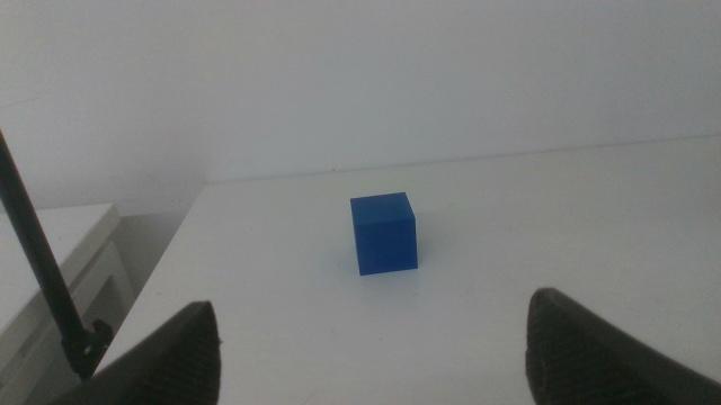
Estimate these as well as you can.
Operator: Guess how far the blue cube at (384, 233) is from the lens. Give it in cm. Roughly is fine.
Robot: 42 cm
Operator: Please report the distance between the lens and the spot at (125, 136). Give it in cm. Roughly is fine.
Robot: 61 cm
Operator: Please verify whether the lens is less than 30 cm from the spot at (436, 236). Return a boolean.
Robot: false
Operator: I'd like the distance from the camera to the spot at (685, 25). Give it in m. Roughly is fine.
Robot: 0.58 m
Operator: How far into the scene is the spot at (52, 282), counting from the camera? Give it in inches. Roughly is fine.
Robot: 17 in
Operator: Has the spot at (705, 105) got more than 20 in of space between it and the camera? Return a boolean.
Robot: true
